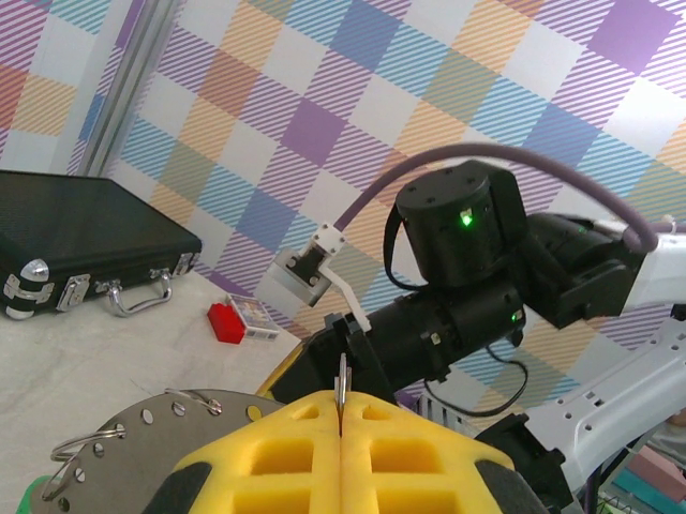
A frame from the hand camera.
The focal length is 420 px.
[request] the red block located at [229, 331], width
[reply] 40 mm
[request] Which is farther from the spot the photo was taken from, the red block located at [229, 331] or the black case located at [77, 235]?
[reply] the red block
